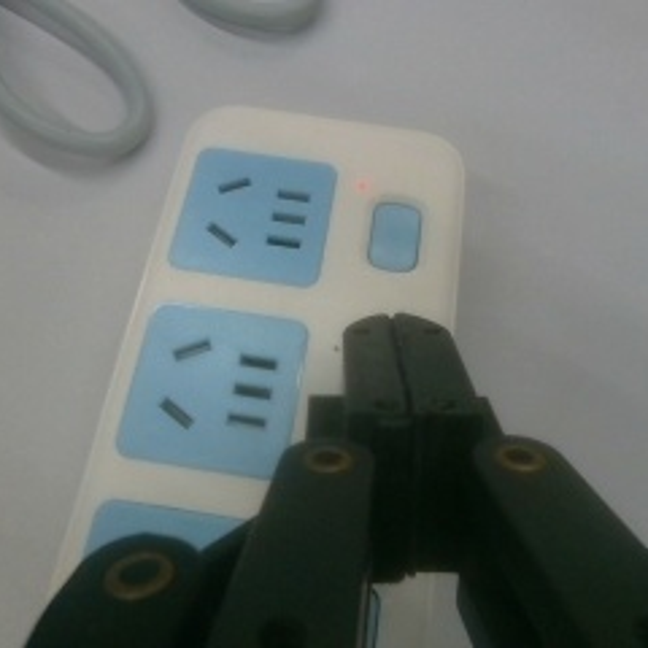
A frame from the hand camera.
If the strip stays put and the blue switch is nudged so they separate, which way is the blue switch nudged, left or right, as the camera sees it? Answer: right
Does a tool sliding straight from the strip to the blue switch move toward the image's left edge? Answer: no
